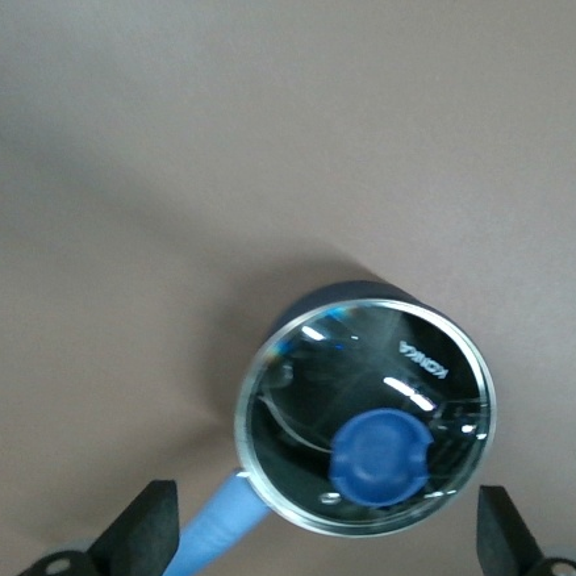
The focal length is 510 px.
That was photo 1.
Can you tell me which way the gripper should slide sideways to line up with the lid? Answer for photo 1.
Right.
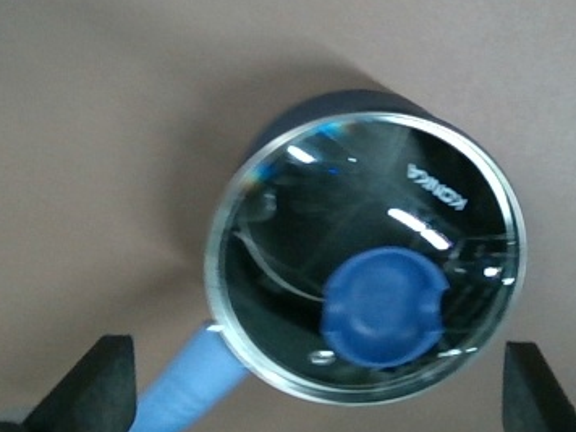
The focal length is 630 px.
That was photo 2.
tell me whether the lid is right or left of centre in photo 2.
Right.
